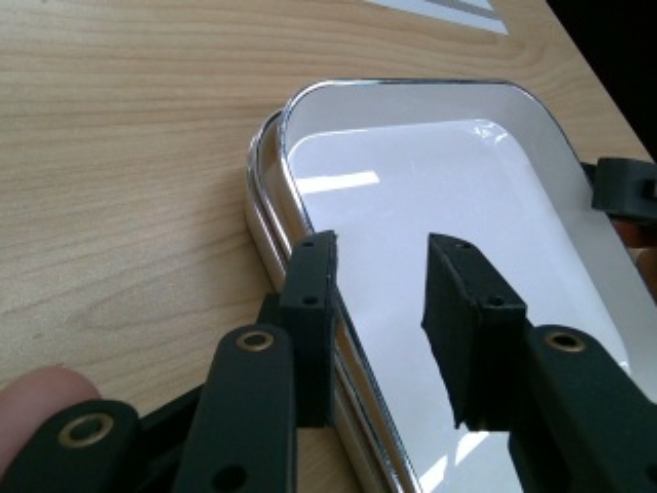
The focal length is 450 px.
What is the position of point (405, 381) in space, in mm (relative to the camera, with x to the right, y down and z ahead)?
(25, 43, 141)

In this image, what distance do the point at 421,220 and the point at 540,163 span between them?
74 millimetres

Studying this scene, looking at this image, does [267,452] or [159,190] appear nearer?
[267,452]

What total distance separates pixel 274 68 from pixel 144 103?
0.061m

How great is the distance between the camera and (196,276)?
127mm

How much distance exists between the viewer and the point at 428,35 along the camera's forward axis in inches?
10.97

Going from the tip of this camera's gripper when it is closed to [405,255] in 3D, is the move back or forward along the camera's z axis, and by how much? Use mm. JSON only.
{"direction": "forward", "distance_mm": 50}

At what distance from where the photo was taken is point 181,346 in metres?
0.117

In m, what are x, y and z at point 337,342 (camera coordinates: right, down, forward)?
(0.002, 0.021, 0.100)

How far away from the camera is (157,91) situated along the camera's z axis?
5.77 inches

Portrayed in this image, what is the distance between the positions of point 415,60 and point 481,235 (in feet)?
0.412

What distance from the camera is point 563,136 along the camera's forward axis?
194mm

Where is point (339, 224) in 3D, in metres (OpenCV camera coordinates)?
(0.004, -0.007, 0.154)

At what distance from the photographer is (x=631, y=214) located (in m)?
0.186

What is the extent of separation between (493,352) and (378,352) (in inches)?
2.90

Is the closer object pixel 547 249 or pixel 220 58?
pixel 220 58

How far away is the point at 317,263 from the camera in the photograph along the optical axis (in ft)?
0.277

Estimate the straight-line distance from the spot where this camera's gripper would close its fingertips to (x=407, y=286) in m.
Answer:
0.048

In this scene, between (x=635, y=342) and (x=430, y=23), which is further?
(x=430, y=23)

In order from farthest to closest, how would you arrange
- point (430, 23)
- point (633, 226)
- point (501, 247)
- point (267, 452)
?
point (430, 23) > point (633, 226) > point (501, 247) > point (267, 452)

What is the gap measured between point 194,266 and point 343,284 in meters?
0.046

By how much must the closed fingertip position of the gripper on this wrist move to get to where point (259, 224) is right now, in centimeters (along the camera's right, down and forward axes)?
(-3.2, -1.3, 0.7)

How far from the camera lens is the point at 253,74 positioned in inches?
6.89

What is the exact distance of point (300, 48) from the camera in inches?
7.84

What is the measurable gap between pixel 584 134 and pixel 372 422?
1.207 feet

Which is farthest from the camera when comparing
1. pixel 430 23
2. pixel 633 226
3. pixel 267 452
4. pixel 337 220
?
pixel 430 23

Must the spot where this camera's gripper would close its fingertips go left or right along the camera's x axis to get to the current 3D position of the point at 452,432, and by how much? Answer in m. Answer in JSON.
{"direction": "right", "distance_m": 0.027}
